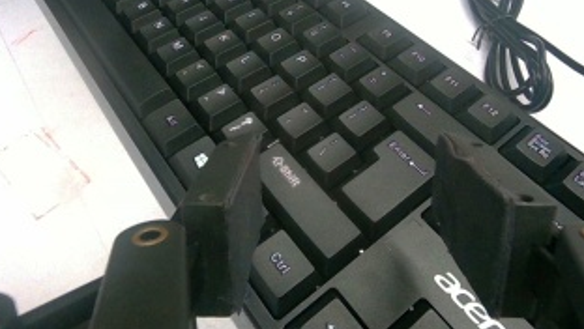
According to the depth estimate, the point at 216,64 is 17.7 centimeters from the camera.
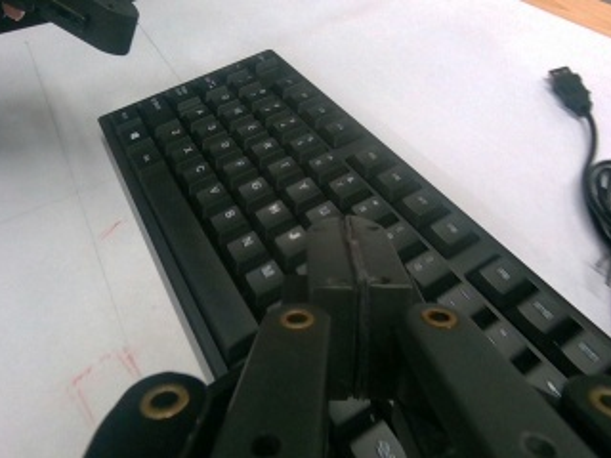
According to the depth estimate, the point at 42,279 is 20.3 centimeters from the camera.
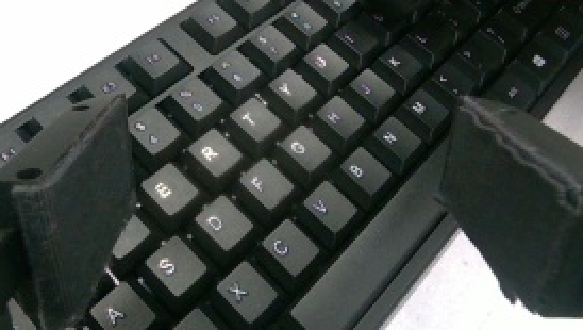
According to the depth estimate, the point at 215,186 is 14.4 centimeters from the camera.
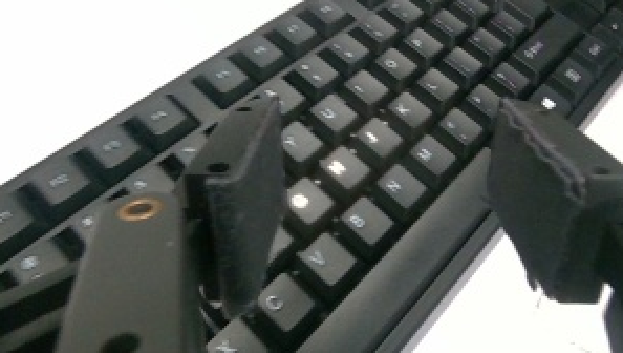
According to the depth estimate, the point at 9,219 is 14.7 centimeters from the camera.
